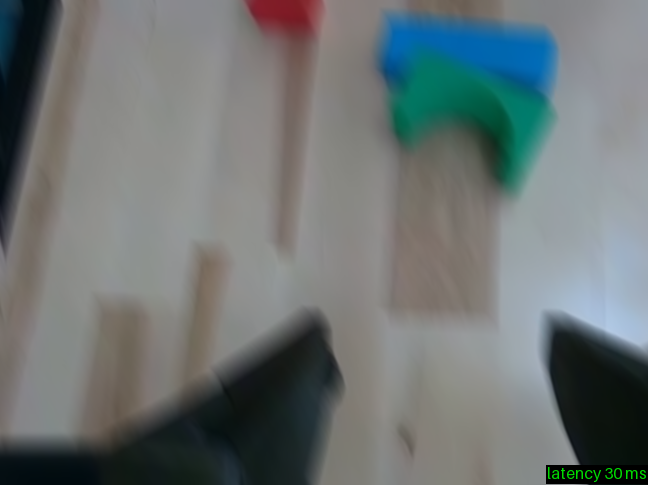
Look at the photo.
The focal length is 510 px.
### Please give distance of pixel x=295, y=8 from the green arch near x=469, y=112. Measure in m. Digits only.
0.096

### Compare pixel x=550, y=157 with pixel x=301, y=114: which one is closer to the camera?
pixel x=550, y=157

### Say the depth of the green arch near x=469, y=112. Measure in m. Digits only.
0.217

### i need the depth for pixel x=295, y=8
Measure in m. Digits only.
0.241

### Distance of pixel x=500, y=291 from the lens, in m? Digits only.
0.204

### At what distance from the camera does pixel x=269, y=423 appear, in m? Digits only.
0.069

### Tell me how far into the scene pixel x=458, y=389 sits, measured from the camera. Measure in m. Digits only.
0.199

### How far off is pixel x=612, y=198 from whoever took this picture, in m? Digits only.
0.202

